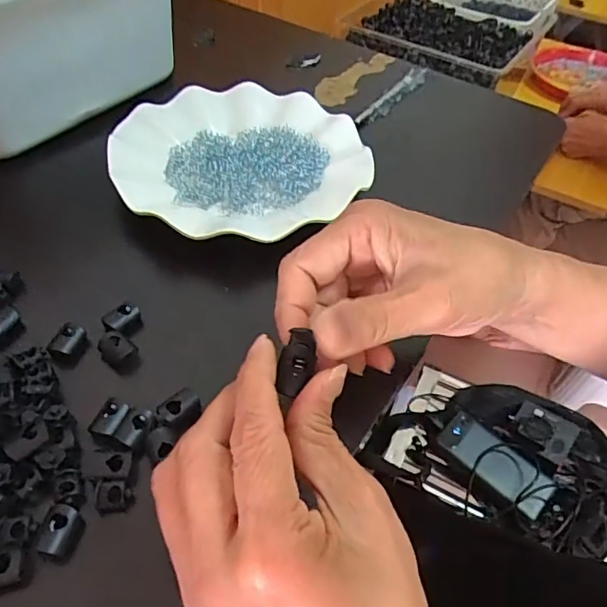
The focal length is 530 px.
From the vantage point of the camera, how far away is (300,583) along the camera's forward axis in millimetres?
153

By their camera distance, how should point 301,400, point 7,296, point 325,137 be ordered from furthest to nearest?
point 325,137 → point 7,296 → point 301,400

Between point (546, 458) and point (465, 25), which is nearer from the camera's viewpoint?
point (546, 458)

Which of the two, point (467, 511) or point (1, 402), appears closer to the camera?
point (1, 402)

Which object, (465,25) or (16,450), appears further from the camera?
(465,25)

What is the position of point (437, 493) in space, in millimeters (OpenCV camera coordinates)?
(176, 248, 695)

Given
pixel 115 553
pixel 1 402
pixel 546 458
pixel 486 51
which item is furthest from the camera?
pixel 486 51

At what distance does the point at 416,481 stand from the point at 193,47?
1.907 feet

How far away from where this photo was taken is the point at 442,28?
960 millimetres

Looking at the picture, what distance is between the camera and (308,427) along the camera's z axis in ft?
0.667

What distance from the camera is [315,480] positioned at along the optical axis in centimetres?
19.4

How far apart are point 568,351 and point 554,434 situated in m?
0.436

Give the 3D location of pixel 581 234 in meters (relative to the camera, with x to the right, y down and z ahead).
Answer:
(0.483, -0.120, 0.921)

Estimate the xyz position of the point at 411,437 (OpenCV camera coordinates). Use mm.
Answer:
(148, 184, 730)

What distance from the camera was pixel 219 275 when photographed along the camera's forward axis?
36.6 cm

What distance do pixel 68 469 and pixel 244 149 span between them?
10.21 inches

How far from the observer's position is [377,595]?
0.557ft

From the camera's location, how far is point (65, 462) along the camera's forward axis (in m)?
0.244

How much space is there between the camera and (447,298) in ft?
0.724

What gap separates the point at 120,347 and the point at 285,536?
16.9 centimetres

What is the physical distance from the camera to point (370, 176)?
375mm

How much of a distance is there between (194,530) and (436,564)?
0.304 meters

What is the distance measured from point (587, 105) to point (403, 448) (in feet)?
2.029
